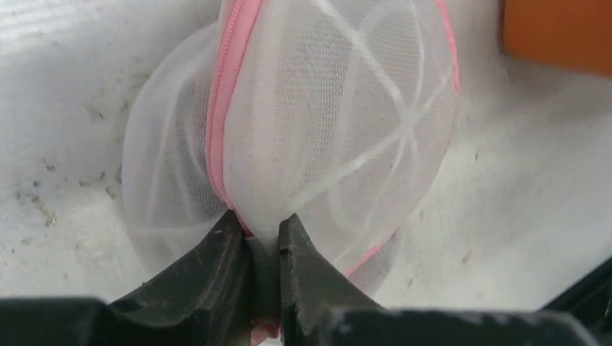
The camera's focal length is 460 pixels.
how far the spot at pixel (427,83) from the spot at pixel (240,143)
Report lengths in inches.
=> 3.3
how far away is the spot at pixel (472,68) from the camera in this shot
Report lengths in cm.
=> 32.1
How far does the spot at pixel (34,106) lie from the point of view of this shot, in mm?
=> 194
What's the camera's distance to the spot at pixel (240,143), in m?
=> 0.122
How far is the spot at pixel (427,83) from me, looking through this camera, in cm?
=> 17.2
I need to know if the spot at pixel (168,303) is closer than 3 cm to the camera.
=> no
